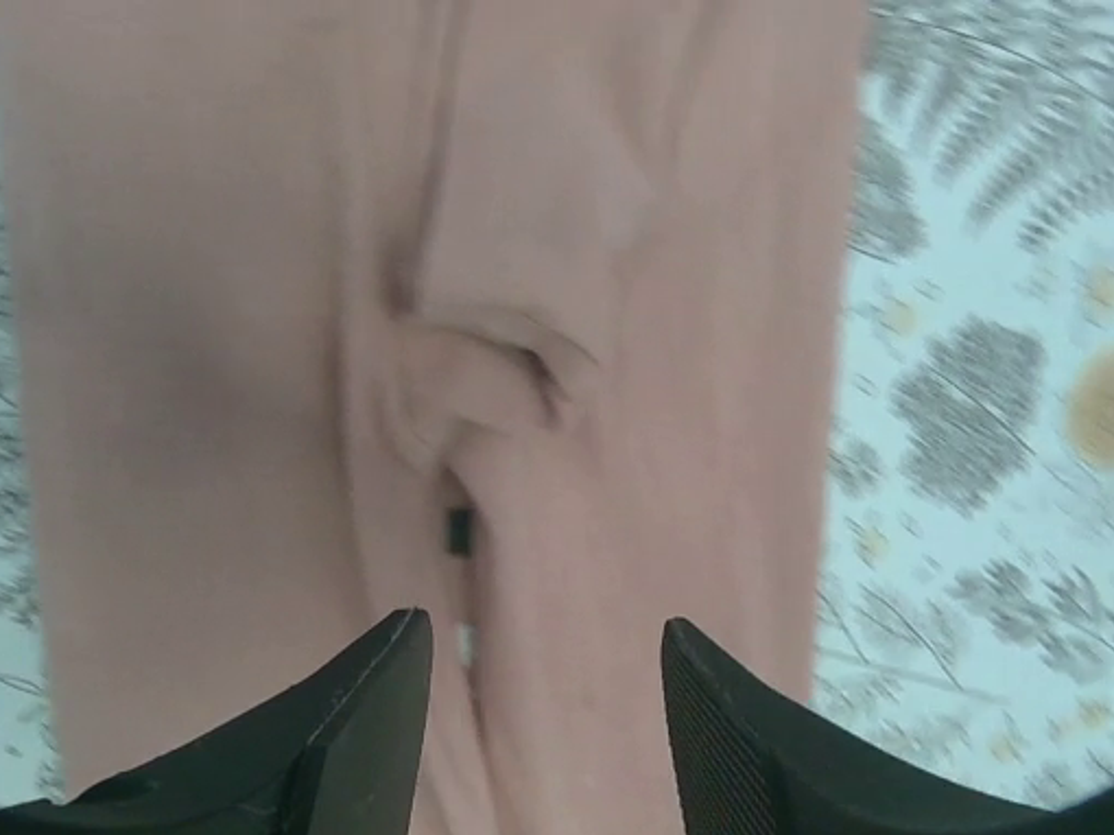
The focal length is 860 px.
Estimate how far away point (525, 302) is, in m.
0.190
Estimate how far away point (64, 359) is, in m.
0.204
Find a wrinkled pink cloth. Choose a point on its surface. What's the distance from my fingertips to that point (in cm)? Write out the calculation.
Where the fingertips would meet: at (538, 636), depth ≈ 14.9 cm
Wrinkled pink cloth: at (376, 263), depth ≈ 21.5 cm
Forward = object depth − fingertip depth = 21.5 − 14.9 = 6.6 cm
Right of the fingertips ≈ -4.1 cm
Down from the fingertips ≈ -8.6 cm
Straight-line distance = √(forward² + right² + down²) = √(6.6² + (-4.1)² + (-8.6)²) = 11.6 cm
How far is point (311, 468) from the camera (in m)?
0.226
